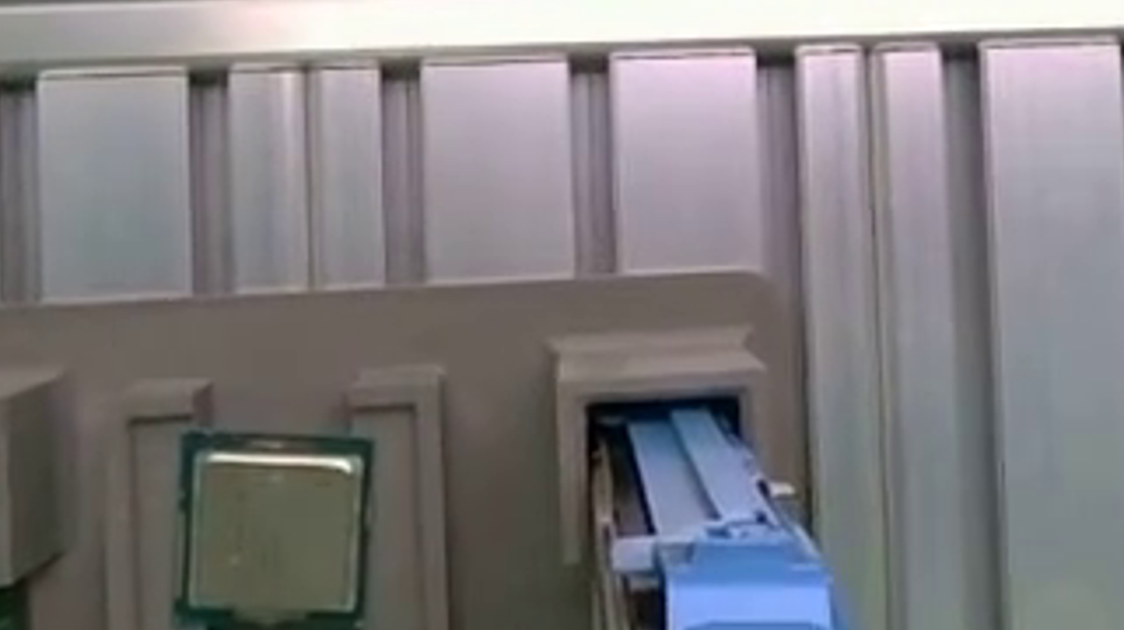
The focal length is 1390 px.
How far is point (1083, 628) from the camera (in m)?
0.291
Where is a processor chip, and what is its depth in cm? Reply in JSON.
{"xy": [271, 502], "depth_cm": 26.3}
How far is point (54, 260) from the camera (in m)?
0.281
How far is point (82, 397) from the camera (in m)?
0.272
